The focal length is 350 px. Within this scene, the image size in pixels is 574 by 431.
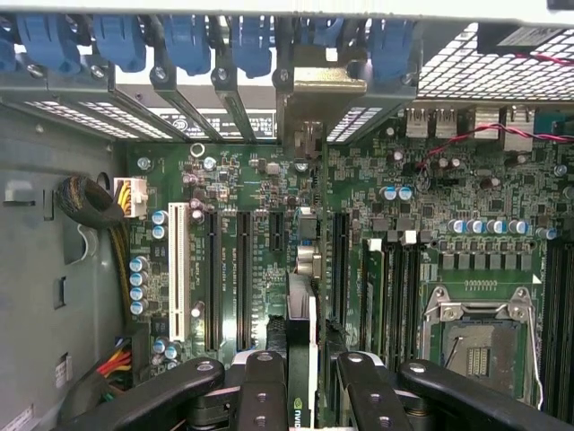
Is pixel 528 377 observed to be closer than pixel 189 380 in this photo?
No

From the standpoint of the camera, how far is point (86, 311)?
0.627 ft

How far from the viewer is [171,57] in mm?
106

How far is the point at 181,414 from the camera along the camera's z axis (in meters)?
0.090

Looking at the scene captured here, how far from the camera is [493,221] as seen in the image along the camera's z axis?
0.227 meters

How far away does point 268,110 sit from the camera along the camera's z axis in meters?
0.152

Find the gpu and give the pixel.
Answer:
(301, 311)

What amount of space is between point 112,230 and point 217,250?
6.4 centimetres

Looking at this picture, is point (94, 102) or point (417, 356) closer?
point (94, 102)

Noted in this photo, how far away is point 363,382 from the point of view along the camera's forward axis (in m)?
0.090

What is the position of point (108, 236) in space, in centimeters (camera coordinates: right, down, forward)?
(-10.9, 1.0, 21.5)

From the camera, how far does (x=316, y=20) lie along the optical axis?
0.102 meters

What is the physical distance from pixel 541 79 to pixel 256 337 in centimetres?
20.8

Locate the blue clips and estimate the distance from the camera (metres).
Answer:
[187,40], 0.102 metres

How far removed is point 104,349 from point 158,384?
147 millimetres

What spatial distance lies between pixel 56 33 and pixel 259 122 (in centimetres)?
9.0

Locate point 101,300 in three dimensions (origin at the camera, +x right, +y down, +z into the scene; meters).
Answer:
(-0.109, 0.048, 0.207)

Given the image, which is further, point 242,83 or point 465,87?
point 465,87

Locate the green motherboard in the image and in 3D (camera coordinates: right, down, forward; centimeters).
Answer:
(242, 180), at (-2.8, -2.5, 22.7)

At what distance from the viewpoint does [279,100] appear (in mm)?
132
